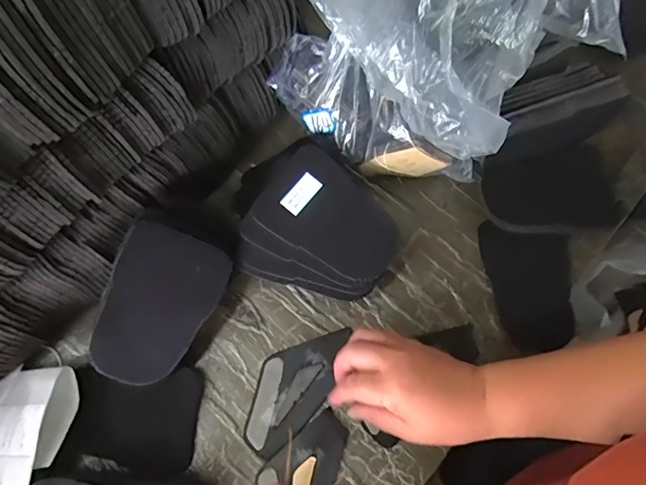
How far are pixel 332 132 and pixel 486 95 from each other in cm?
14.9

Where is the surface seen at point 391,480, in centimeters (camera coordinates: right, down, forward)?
(6.4, 22.2, 43.4)

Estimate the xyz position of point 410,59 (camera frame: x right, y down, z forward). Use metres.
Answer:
(0.063, -0.131, 0.334)

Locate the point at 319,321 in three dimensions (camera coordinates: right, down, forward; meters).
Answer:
(-0.003, 0.081, 0.477)

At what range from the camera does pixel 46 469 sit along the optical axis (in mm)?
387

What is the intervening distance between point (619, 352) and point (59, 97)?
0.425 m

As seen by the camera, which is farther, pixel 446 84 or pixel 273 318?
pixel 273 318

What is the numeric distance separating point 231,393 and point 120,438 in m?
0.106

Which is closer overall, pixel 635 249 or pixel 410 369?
pixel 410 369

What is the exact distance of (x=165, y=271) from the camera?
0.422 meters

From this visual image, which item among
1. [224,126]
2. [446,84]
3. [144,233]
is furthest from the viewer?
[224,126]

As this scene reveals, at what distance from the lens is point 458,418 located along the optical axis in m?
0.355

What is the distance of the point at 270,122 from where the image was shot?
518 mm

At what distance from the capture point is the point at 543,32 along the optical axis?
1.473 feet

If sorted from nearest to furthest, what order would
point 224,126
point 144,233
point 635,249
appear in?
point 144,233
point 224,126
point 635,249

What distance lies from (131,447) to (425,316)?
0.308m

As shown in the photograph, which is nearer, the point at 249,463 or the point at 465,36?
the point at 465,36

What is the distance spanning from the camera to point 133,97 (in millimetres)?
348

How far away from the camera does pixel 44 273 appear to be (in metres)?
0.389

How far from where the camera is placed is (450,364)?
14.91 inches

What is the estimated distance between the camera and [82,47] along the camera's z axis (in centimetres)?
29.2

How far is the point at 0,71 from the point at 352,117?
0.946 ft

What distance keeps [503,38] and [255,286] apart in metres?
0.323
